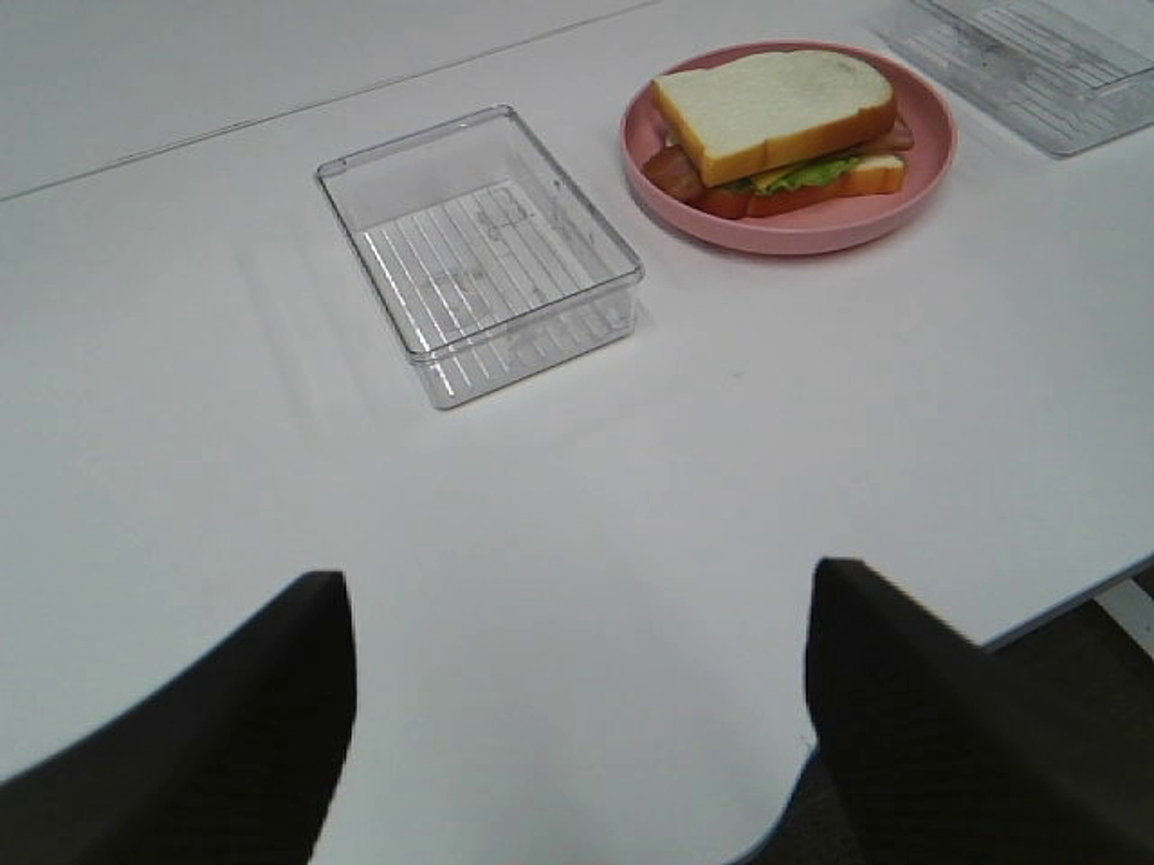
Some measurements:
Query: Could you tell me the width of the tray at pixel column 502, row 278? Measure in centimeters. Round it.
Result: 14
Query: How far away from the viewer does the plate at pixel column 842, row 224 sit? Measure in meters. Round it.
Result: 0.54
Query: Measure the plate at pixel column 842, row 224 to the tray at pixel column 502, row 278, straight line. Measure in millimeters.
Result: 210
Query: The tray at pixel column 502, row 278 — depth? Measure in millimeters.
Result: 543
